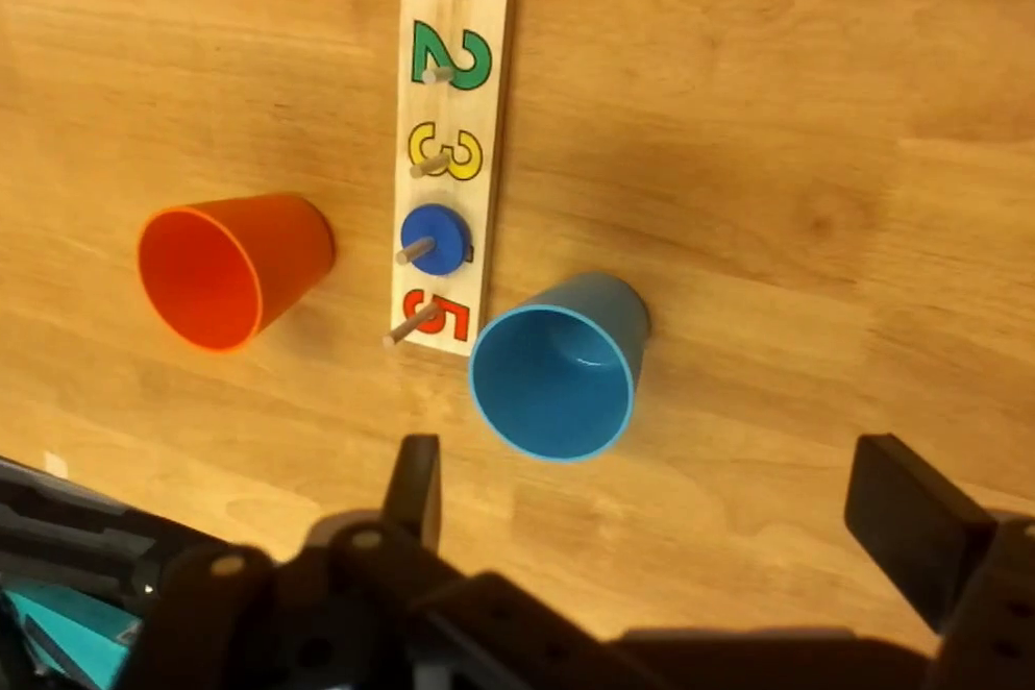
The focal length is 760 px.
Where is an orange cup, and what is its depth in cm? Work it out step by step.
Location: (213, 295)
Opposite edges: (144, 287), (333, 260)
Size in pixels = sqrt((333 - 144)^2 + (287 - 260)^2) = 191 px
True size ≈ 10.0 cm
Depth = focal length * true size / size in pixels = 760 * 10.0 / 191 = 39.8 cm
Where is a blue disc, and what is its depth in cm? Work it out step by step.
Location: (435, 222)
Opposite edges: (416, 207), (456, 269)
Size in pixels = sqrt((456 - 416)^2 + (269 - 207)^2) = 74 px
True size ≈ 3.7 cm
Depth = focal length * true size / size in pixels = 760 * 3.7 / 74 = 38.0 cm
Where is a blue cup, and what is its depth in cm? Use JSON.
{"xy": [556, 358], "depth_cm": 41.9}
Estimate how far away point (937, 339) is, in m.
0.35
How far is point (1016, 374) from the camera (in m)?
0.35
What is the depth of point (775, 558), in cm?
43.3
